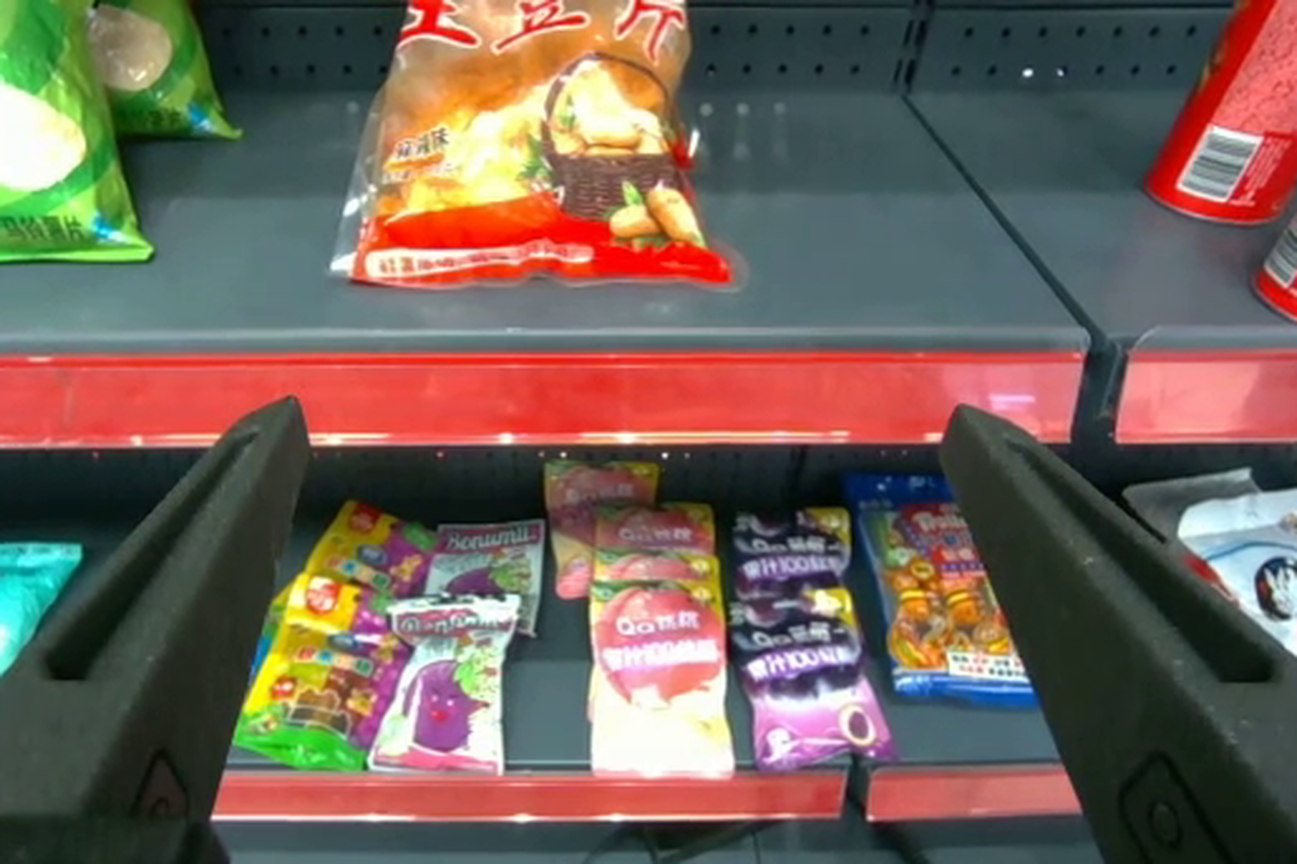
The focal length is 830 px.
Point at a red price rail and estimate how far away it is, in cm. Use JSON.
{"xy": [419, 399], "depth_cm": 35.0}
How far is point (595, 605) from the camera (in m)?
0.706
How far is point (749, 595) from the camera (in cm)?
74.4
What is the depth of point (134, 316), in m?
0.366
